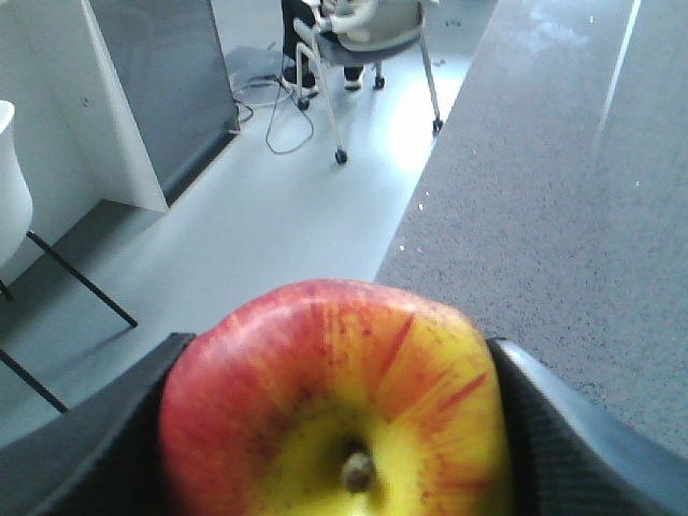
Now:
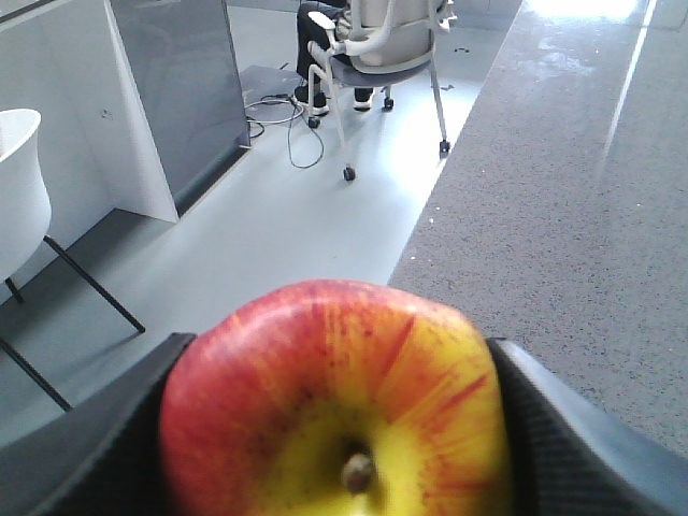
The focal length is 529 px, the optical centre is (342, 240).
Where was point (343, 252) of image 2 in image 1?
[337, 236]
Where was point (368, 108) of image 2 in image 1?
[358, 86]
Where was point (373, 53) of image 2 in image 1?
[360, 29]
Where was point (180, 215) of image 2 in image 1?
[169, 204]
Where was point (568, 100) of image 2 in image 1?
[561, 73]
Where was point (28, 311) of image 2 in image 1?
[18, 309]
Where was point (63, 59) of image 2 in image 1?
[40, 48]
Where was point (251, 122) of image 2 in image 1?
[239, 105]
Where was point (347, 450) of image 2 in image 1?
moved
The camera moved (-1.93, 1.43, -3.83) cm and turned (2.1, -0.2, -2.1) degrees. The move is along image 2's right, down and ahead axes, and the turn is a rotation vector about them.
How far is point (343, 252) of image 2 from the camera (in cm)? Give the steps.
Match in image 1: (337, 236)
Lens distortion: small
Without the rotation = (337, 236) rotated by (-2.1, 0.2, 2.1) degrees = (339, 255)
Shift in x = 339 − 343 = -4 px, too small to triangulate
Depth ≈ 201.9 cm
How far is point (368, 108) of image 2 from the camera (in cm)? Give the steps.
Match in image 1: (358, 86)
Lens distortion: small
Without the rotation = (358, 86) rotated by (-2.1, 0.2, 2.1) degrees = (365, 108)
Shift in x = 365 − 368 = -3 px, too small to triangulate
Depth ≈ 288.4 cm
